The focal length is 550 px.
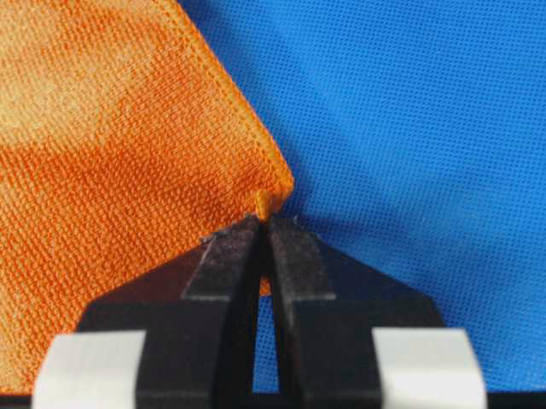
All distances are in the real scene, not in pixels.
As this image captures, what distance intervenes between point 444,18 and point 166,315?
14.0 centimetres

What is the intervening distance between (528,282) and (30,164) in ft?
0.504

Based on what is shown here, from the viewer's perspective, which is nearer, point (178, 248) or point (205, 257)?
point (205, 257)

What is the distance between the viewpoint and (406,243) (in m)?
0.173

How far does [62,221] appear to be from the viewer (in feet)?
0.540

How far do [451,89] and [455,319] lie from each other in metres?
0.072

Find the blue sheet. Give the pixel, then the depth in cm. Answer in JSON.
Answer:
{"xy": [409, 112], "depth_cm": 17.7}

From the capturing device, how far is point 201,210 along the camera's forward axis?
16.5cm

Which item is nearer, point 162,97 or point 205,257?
point 205,257

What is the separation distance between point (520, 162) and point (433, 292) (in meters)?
0.048

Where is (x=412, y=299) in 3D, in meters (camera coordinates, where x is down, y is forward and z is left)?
(0.014, 0.089, -0.023)

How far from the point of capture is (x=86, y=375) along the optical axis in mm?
76

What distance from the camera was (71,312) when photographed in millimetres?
160

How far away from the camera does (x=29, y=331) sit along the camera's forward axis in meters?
0.159

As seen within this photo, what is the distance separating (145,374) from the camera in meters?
0.077

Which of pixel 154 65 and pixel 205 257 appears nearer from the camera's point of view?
pixel 205 257

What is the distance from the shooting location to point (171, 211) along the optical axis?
165mm

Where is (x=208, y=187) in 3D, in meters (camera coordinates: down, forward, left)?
(-0.007, 0.167, 0.018)
